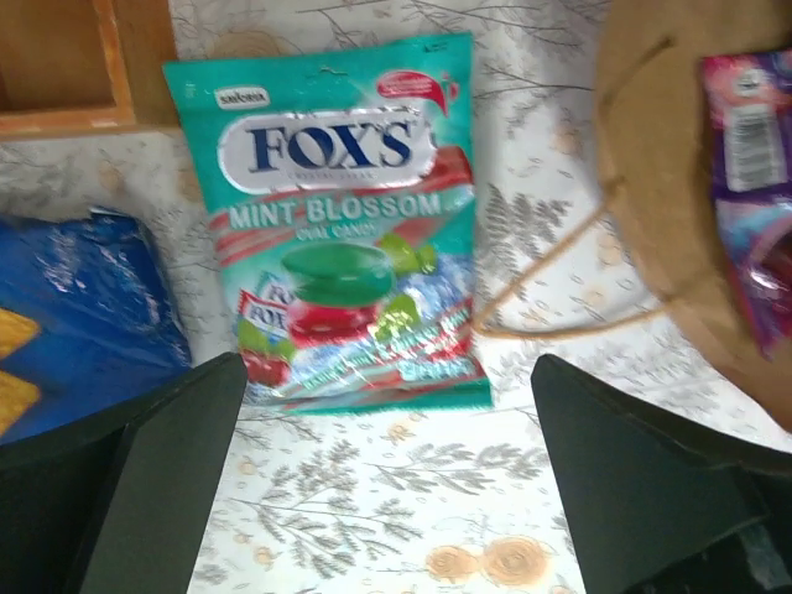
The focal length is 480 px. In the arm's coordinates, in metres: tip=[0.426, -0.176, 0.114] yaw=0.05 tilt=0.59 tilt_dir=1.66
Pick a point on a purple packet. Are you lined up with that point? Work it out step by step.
Purple packet: at (755, 173)
Spot straight below the gripper: (394, 290)
Error right in the image ≈ 0.156 m
Error up in the image ≈ 0.054 m
Image right, in the arm's axes = (cos(yaw), sin(yaw)) = (cos(0.05), sin(0.05)) = (0.999, 0.050)
Image up, in the arm's axes = (-sin(yaw), cos(yaw)) = (-0.050, 0.999)
Move = error right × image right + error up × image up = 0.156 × (0.999, 0.050) + 0.054 × (-0.050, 0.999) = (0.153, 0.062) m
Goal = tip + move = (0.426, -0.176) + (0.153, 0.062) = (0.579, -0.114) m
Length of the move = √(0.153² + 0.062²) = 0.165 m
Lined up (within 0.02 m)? 0.165 ≥ 0.02, so no
